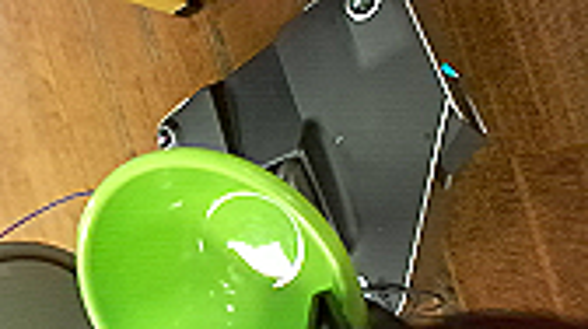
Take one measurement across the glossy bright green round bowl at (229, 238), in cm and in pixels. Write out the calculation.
Actual size ≈ 11.2 cm
Endpoints: (78, 238), (337, 238)
Apparent size = 337 - 78 = 259 px
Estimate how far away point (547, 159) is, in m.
0.625
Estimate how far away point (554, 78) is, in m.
0.599
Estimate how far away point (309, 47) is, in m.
0.541
